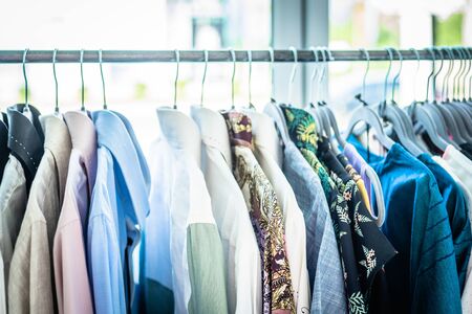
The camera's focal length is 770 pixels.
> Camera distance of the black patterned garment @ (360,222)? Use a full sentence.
The black patterned garment @ (360,222) sits 1471 mm from the camera.
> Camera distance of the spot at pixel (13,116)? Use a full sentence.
The spot at pixel (13,116) sits 1453 mm from the camera.
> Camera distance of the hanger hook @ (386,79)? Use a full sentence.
The hanger hook @ (386,79) sits 1835 mm from the camera.
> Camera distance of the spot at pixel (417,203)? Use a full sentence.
The spot at pixel (417,203) sits 1501 mm from the camera.
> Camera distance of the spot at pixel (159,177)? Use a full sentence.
The spot at pixel (159,177) sits 1778 mm from the camera.
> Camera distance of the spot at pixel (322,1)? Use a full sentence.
The spot at pixel (322,1) sits 2274 mm from the camera.
